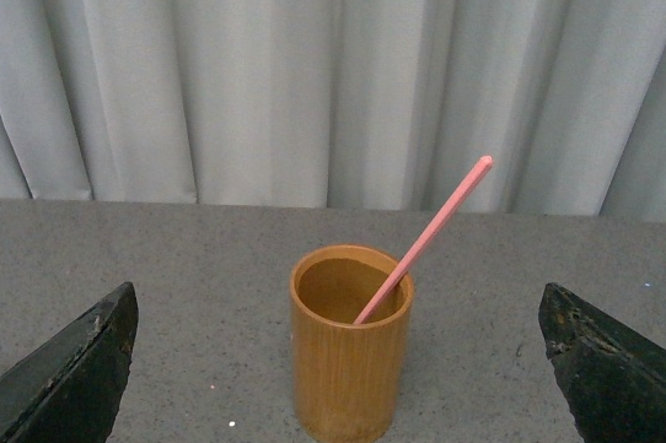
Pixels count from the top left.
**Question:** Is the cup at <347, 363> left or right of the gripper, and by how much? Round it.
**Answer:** right 3 centimeters

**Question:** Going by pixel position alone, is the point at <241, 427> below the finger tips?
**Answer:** yes

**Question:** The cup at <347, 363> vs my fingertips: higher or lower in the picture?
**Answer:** lower

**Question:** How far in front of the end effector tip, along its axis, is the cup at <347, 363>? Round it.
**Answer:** 14 centimeters

